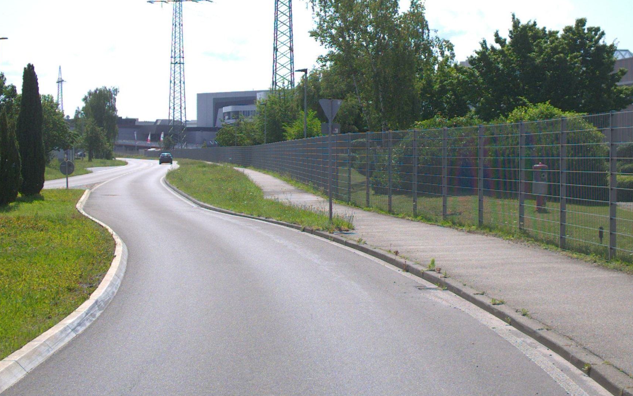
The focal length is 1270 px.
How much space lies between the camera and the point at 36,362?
9255mm

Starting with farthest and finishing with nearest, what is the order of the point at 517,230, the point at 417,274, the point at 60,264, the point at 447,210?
the point at 447,210 > the point at 517,230 > the point at 417,274 > the point at 60,264

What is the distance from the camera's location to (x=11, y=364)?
9.22 m

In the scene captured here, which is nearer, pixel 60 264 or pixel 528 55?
pixel 60 264

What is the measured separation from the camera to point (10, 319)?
11.3 metres

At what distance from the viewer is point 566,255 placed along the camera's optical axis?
19.2m

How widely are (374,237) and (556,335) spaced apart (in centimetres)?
1307

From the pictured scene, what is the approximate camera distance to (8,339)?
1028 cm

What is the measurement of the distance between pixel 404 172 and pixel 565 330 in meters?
20.2

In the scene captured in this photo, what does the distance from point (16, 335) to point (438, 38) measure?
1524 inches

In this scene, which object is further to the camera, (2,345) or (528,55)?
(528,55)

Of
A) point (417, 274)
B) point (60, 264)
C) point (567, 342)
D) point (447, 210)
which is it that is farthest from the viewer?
point (447, 210)

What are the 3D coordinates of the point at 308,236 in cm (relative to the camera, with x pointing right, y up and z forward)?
(-15, -77, 2545)

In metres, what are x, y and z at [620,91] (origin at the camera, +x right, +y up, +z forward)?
(16.20, 5.64, 67.53)

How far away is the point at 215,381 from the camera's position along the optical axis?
9.11m

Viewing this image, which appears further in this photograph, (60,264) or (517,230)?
(517,230)

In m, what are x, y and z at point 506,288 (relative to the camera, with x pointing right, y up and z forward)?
(2.25, -1.06, 15.01)

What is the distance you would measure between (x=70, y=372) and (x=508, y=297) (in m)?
6.19

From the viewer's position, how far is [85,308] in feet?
40.6

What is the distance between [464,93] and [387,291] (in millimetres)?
62565

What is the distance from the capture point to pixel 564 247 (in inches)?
791

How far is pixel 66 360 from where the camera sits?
31.9 feet

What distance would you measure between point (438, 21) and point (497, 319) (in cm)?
3593
